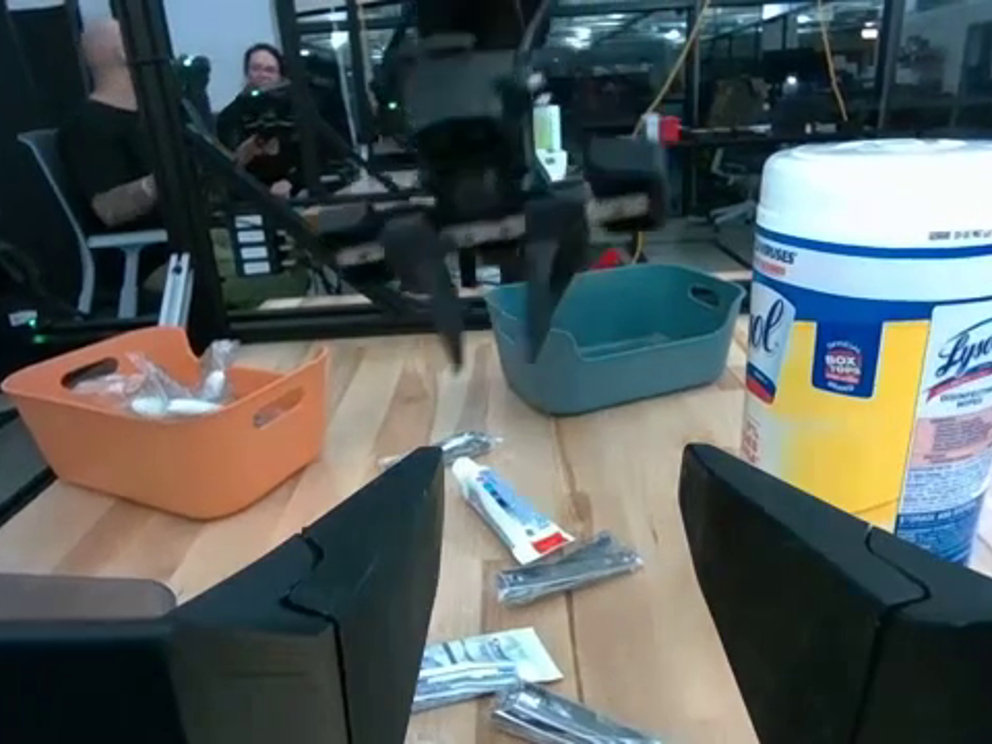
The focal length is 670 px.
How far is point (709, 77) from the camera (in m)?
3.881
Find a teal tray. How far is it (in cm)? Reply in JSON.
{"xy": [610, 329], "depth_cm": 67.6}
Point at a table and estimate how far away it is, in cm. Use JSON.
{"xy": [373, 414], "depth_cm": 56.3}
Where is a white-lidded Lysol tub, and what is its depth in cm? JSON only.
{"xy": [900, 339], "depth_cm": 24.6}
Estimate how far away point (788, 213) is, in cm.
25.7
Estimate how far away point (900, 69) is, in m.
3.870
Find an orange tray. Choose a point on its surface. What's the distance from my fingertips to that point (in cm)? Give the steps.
Where the fingertips would meet: at (578, 489), depth ≈ 10.9 cm
Orange tray: at (166, 430), depth ≈ 39.1 cm
Forward = object depth - fingertip depth = 39.1 - 10.9 = 28.2 cm
Right of the fingertips ≈ -21.4 cm
Down from the fingertips ≈ 1.4 cm
Straight-line distance = √(forward² + right² + down²) = √(28.2² + (-21.4)² + 1.4²) = 35.4 cm
